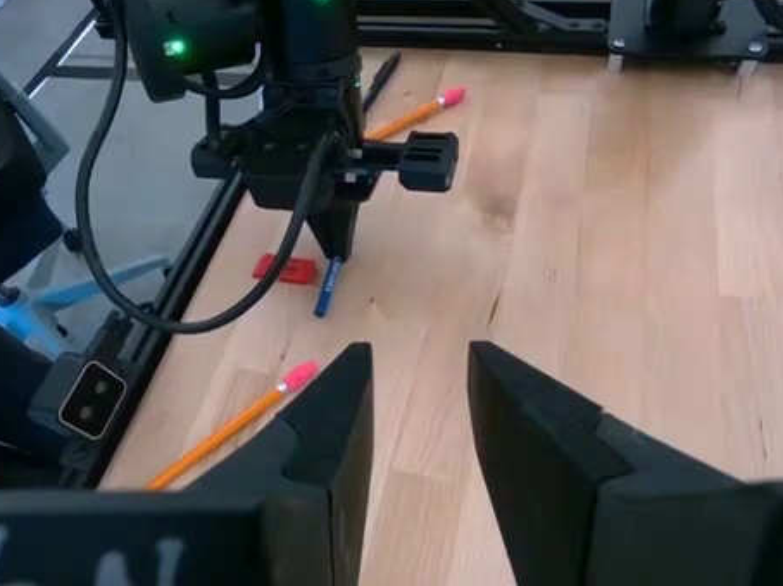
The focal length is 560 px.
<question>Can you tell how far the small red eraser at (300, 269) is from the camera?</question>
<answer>17 inches</answer>
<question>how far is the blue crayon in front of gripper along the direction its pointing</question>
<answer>12 inches</answer>
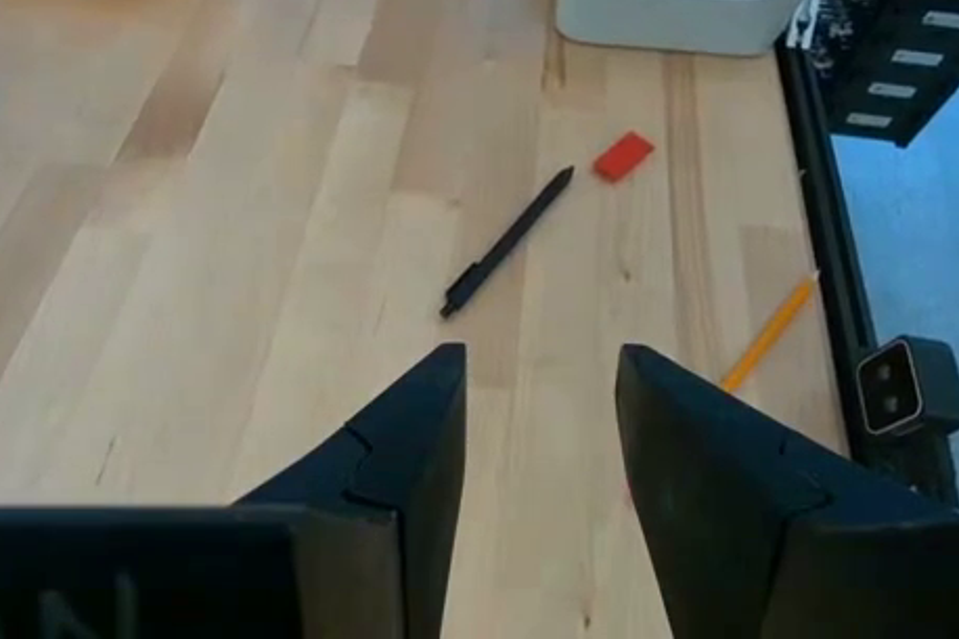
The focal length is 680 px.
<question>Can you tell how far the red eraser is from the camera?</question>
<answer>19 inches</answer>
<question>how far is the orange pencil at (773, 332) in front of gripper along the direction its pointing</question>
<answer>11 inches</answer>
